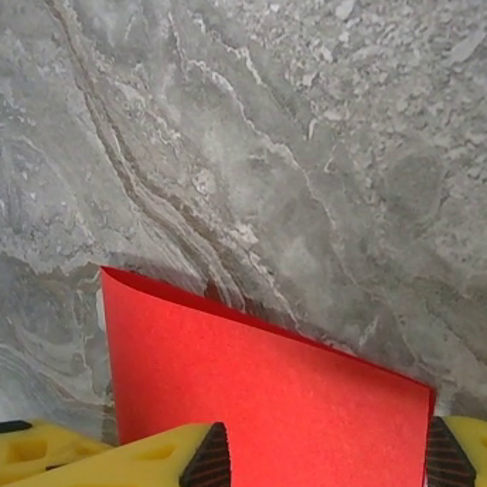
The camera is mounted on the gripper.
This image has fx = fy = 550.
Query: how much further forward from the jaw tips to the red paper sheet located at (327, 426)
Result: 0.015m
